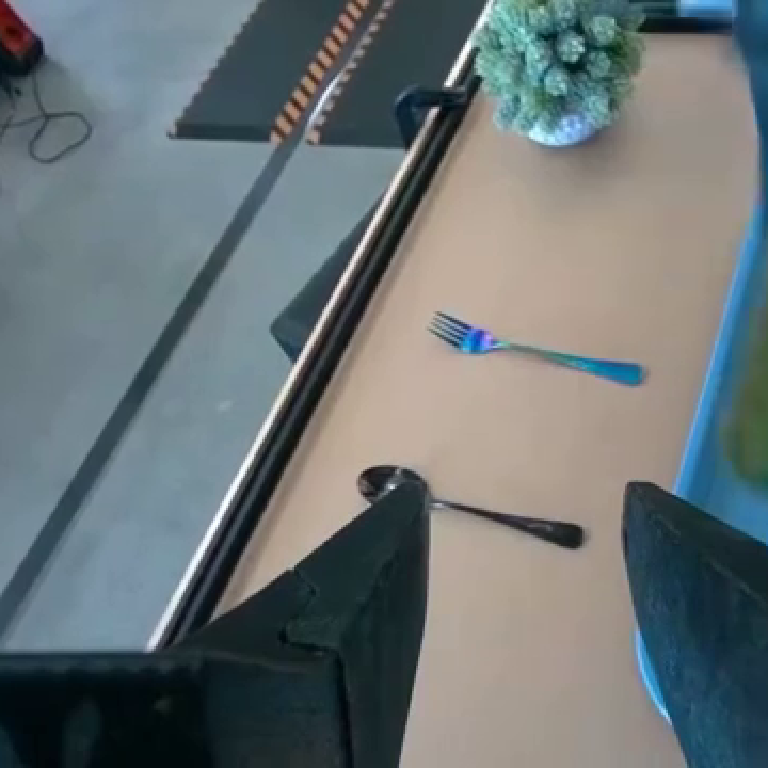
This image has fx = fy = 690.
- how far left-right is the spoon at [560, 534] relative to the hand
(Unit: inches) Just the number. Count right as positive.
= 2.2
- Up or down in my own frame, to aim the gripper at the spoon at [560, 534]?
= down
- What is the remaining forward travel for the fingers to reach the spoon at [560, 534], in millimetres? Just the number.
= 327
